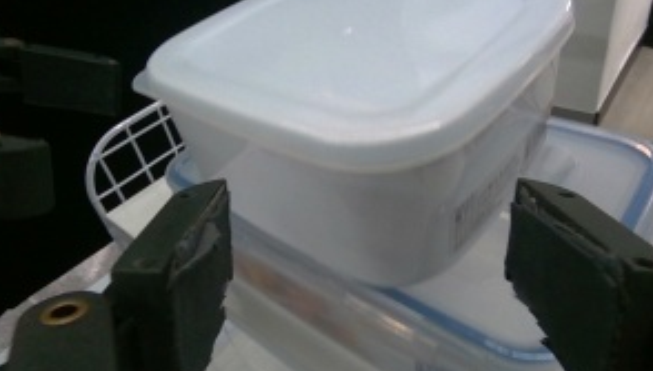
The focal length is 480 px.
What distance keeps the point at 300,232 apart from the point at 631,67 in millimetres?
2132

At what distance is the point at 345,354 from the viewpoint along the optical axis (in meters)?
0.21

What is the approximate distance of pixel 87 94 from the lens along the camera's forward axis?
0.683 feet

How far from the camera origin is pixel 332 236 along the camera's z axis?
0.551ft

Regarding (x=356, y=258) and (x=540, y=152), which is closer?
(x=356, y=258)

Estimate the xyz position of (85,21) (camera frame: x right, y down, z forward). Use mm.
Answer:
(-508, -347, 1019)

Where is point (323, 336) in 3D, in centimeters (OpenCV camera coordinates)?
(-0.1, 6.9, 22.0)

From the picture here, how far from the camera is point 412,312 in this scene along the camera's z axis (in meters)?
0.16

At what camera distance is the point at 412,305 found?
15.8 cm

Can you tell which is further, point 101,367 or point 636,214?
point 636,214

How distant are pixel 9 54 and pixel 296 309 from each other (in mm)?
162

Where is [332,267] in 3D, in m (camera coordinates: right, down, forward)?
(0.002, 0.031, 0.180)

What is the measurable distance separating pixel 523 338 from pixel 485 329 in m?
0.01

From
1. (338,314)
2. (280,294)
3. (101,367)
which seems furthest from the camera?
(280,294)

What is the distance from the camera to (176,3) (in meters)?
1.14

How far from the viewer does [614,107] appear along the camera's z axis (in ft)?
5.56

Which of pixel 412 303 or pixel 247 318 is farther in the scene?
pixel 247 318

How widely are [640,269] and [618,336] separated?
11mm

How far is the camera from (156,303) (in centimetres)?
6.8

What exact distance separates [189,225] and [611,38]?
5.637 feet

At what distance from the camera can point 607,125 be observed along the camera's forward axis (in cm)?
162.8

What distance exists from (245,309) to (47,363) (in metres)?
0.20

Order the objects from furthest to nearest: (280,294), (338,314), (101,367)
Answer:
(280,294) → (338,314) → (101,367)
